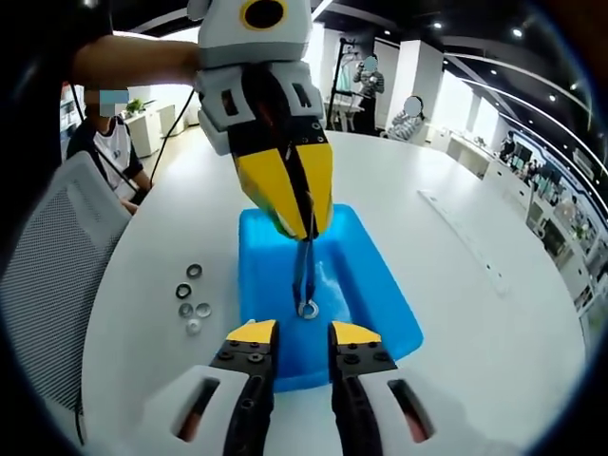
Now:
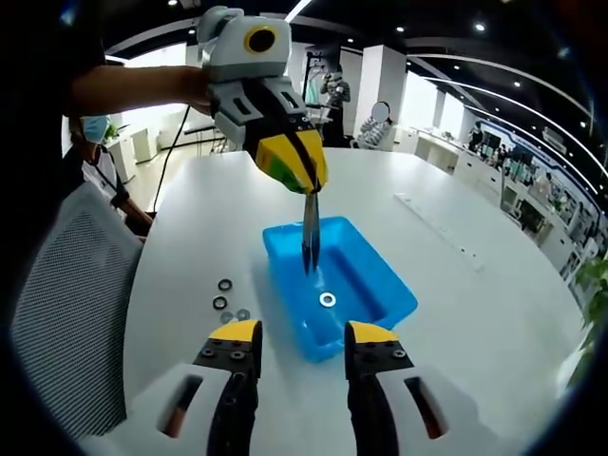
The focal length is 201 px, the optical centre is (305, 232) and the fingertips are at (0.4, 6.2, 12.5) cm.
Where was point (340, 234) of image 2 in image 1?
[344, 228]
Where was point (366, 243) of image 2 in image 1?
[373, 247]
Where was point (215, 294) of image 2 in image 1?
[181, 281]
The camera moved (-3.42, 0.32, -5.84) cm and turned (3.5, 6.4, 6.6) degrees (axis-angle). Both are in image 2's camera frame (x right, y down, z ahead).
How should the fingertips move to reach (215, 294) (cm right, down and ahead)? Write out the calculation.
In image 1: (181, 281)
Lens distortion: too large to triangulate
Estimated depth ≈ 22.4 cm
Right of the camera ≈ -11.1 cm
Down from the camera ≈ 7.7 cm
Offset = (right, down, depth) − fingertips = (-11.1, 7.7, 22.4) − (0.4, 6.2, 12.5) = (-11.5, 1.5, 9.9) cm
Is that point where the fingertips would close? no
